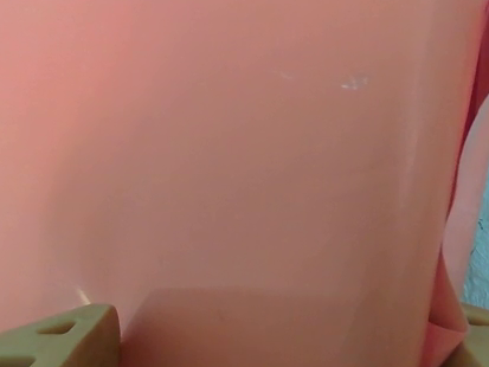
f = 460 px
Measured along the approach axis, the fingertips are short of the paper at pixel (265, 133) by 1 centimetre.
